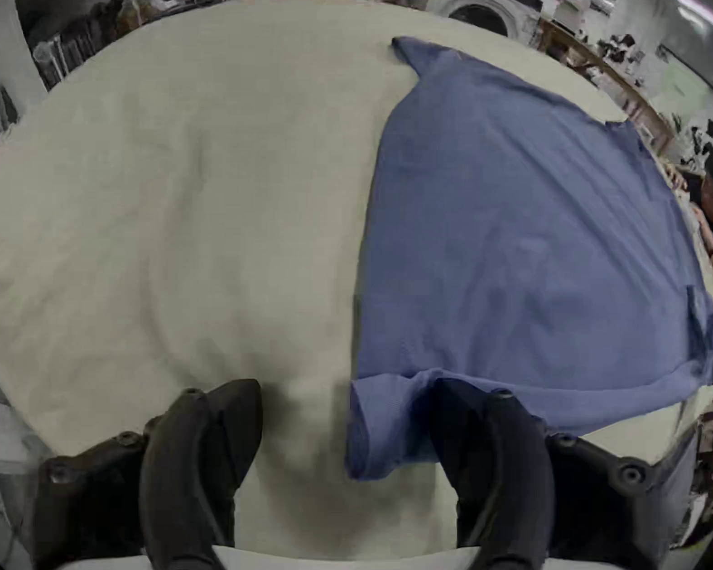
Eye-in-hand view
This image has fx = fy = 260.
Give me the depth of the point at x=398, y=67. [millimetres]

211 mm

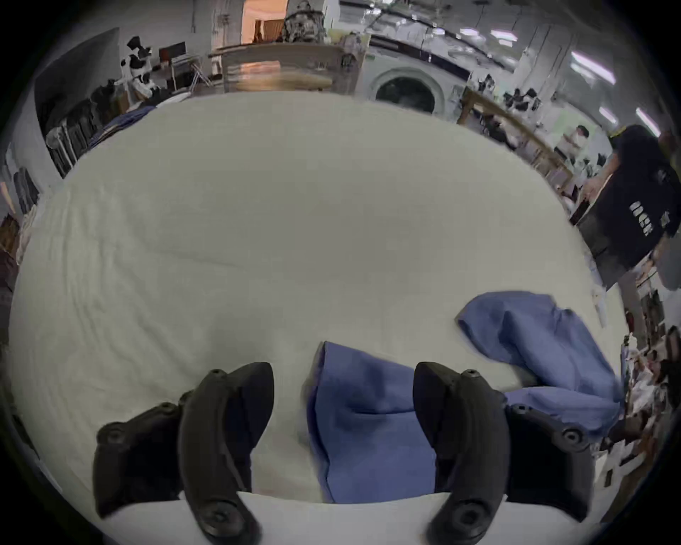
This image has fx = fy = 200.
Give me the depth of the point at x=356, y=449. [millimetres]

117 mm

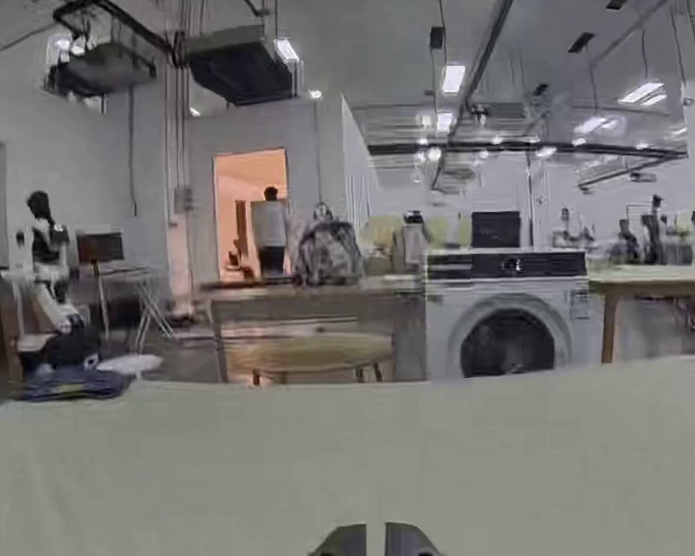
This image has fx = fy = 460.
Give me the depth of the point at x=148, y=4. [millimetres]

3807 mm

